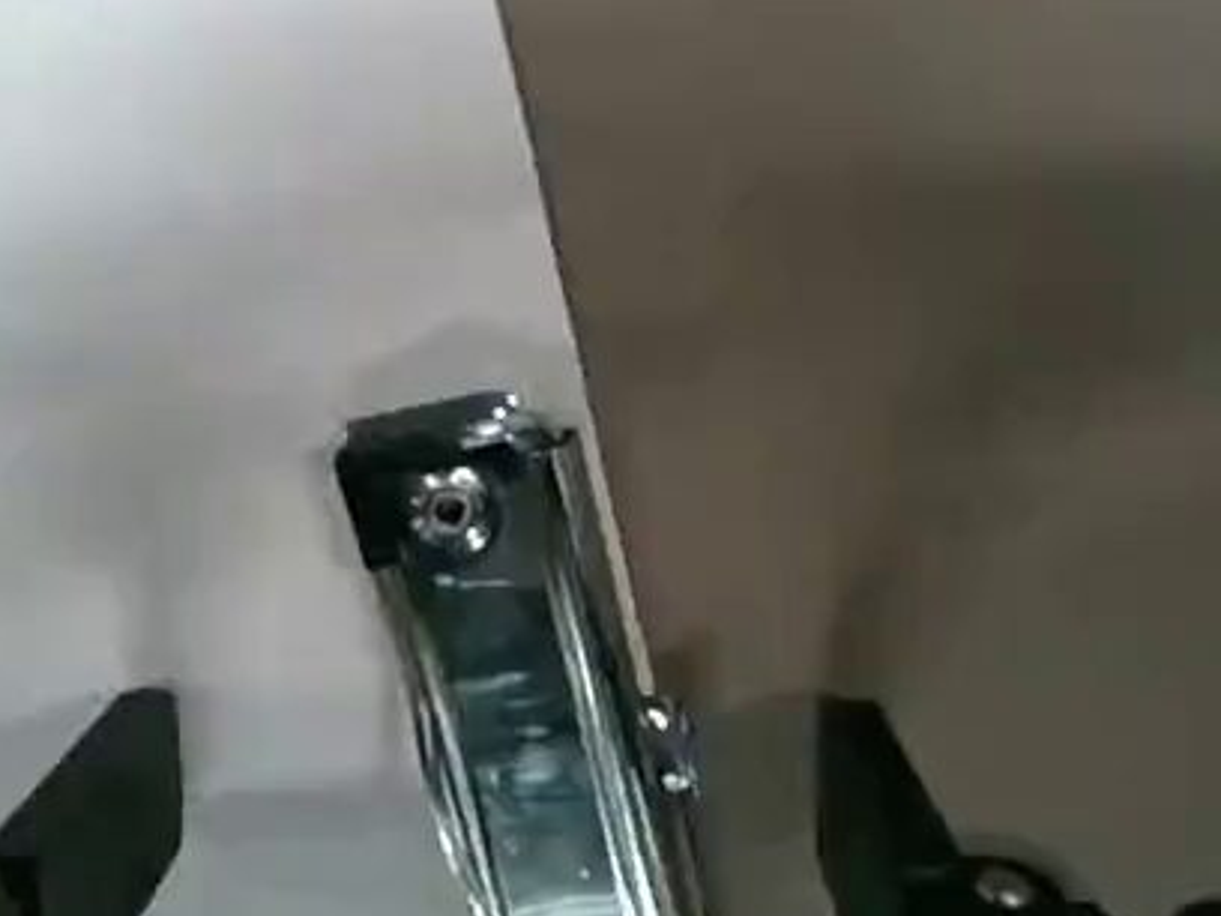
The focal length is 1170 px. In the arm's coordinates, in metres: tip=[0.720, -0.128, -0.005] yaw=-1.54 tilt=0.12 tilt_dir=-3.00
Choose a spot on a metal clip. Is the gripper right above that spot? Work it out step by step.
Metal clip: at (507, 722)
Where the gripper would land: (506, 722)
Offset right in the image ≈ 0.001 m
Offset up in the image ≈ 0.010 m
Image right, in the arm's axes = (cos(yaw), sin(yaw)) = (cos(-1.54), sin(-1.54)) = (0.031, -1.000)
Image up, in the arm's axes = (-sin(yaw), cos(yaw)) = (1.000, 0.031)
Move = offset right × image right + offset up × image up = 0.001 × (0.031, -1.000) + 0.010 × (1.000, 0.031) = (0.010, -0.001) m
New position = tip + move = (0.720, -0.128) + (0.010, -0.001) = (0.730, -0.129) m
Length of the move = √(0.010² + (-0.001)²) = 0.010 m
Lined up (within 0.02 m)? 0.010 < 0.02, so yes
